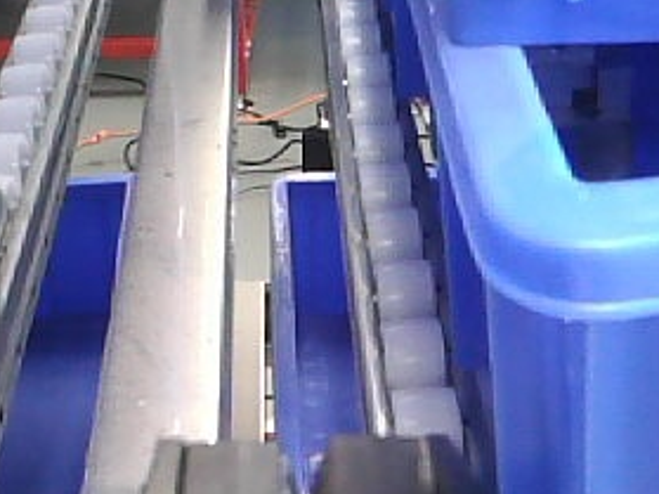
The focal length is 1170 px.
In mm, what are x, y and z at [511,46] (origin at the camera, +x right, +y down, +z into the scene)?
(38, -42, 247)

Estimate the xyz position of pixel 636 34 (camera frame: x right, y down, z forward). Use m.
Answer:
(0.064, -0.045, 0.247)

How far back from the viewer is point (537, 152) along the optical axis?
0.21 meters

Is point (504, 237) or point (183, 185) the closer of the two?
point (504, 237)

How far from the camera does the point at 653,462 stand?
22.8cm

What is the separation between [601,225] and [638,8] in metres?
0.07

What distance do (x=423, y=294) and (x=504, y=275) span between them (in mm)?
237

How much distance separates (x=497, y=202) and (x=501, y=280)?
0.01 metres

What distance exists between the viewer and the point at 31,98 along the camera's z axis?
1.962 feet

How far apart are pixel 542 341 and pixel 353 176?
336 millimetres

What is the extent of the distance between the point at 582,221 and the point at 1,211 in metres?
0.32

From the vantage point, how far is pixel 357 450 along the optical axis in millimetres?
109

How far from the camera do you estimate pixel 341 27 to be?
0.63 metres

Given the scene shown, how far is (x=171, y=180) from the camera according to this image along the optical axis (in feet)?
1.49

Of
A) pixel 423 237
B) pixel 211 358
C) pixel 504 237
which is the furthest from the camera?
pixel 423 237

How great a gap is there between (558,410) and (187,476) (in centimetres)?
13.0

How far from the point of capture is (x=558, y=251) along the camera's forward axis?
0.627 ft

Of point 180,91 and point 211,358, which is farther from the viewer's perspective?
point 180,91

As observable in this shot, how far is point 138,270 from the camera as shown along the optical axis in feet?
1.32

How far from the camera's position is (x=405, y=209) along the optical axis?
19.12 inches

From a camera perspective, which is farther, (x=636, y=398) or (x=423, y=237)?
(x=423, y=237)

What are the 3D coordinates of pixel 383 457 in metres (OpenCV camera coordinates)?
(0.005, 0.019, 0.108)

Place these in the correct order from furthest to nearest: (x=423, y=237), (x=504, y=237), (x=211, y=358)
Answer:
(x=423, y=237) > (x=211, y=358) > (x=504, y=237)
